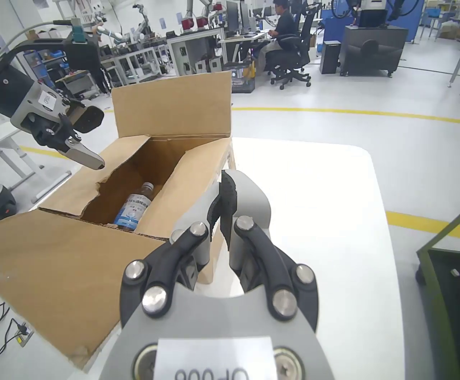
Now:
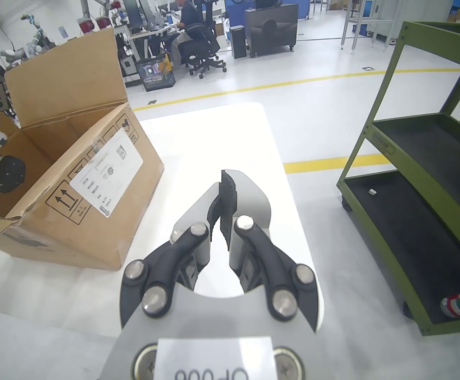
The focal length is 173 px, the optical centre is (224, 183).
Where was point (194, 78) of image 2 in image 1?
[275, 88]
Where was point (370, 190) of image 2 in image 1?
[453, 270]
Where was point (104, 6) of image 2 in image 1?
[207, 7]
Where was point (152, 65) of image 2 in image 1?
[237, 70]
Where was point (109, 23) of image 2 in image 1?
[206, 22]
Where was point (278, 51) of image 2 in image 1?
[373, 74]
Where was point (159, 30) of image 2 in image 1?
[252, 36]
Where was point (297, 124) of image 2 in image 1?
[381, 164]
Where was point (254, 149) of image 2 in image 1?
[357, 210]
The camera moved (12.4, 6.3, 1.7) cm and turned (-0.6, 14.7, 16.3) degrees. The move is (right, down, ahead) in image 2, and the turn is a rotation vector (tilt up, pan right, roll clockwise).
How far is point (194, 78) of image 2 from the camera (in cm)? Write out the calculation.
Match in image 1: (275, 88)
Lens distortion: small
Without the rotation = (275, 88) rotated by (0.6, -14.7, -16.3) degrees = (202, 84)
Parallax in x = 202 - 194 = 8 px, too small to triangulate
Estimated depth: about 269.9 cm
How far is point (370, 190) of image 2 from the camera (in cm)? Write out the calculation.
Match in image 1: (453, 270)
Lens distortion: too large to triangulate
Estimated depth: about 79.9 cm
